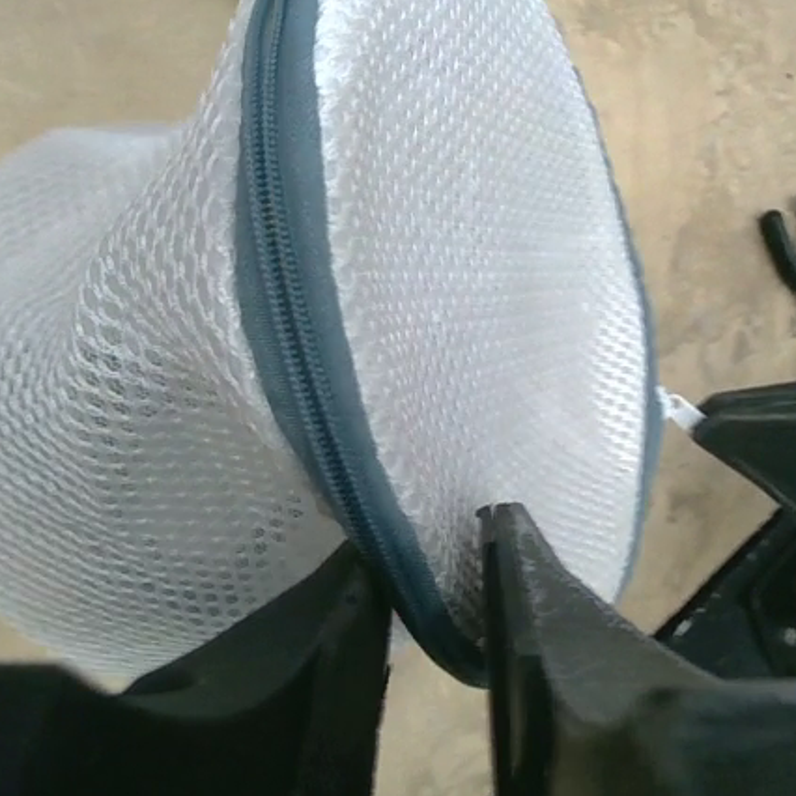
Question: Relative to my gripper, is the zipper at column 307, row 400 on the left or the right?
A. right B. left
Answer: B

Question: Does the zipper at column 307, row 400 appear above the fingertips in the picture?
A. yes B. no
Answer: A

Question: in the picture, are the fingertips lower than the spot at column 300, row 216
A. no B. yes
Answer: B

